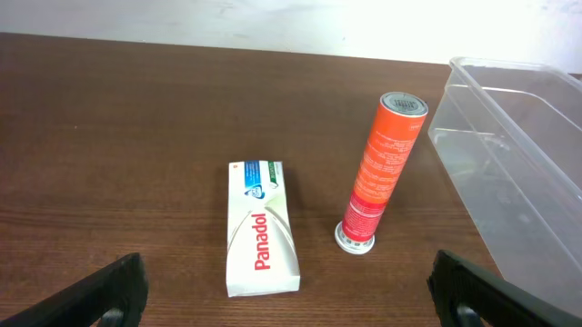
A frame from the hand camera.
Is the tool tip left of the white Panadol box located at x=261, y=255? (yes/no)
No.

How far must you still advance to be level with the white Panadol box? (Unit: millimeters)
Around 90 mm.

